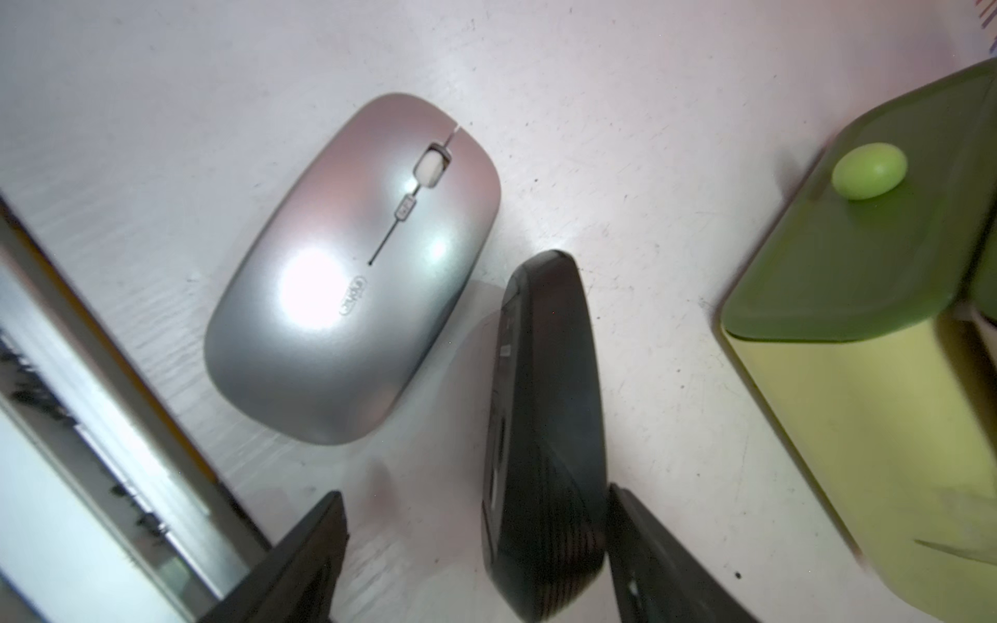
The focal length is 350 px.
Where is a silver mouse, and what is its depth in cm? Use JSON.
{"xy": [355, 270], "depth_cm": 9.6}
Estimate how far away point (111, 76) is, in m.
0.098
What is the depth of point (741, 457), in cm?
18.4
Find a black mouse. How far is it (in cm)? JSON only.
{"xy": [545, 431], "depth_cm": 7.9}
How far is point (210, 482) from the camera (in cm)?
10.4
